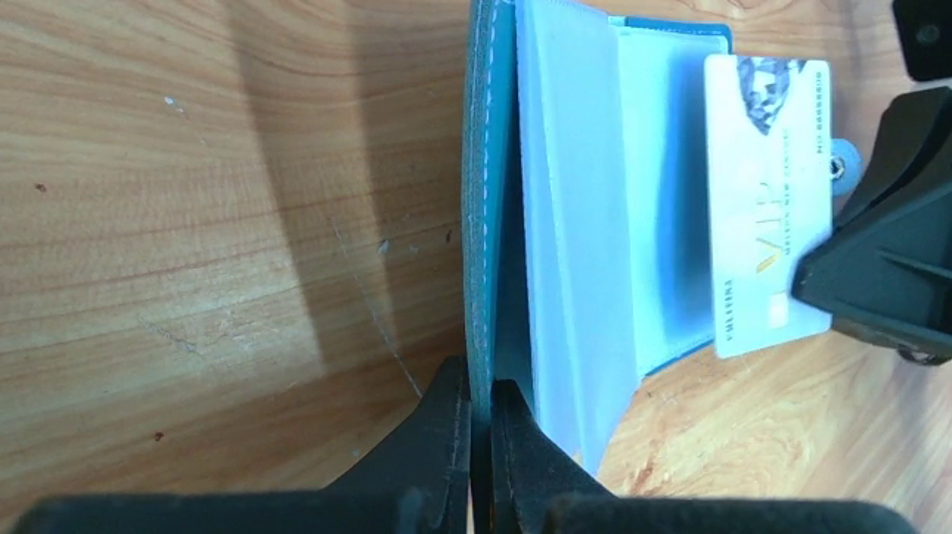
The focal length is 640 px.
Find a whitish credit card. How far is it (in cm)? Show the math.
Position in the image: (769, 140)
Edges: (767, 57), (770, 343)
Span in pixels = sqrt((770 - 767)^2 + (343 - 57)^2) = 286 px
Real span: about 8.3 cm
Depth = focal length * real span / span in pixels = 640 * 8.3 / 286 = 18.6 cm
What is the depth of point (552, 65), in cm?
10.7
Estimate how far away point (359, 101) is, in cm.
12.8
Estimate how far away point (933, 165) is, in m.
0.214
